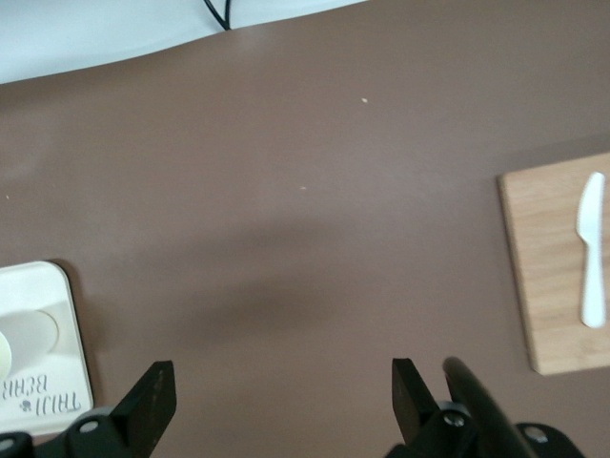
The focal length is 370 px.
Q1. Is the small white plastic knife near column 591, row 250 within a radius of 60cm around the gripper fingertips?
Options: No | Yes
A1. Yes

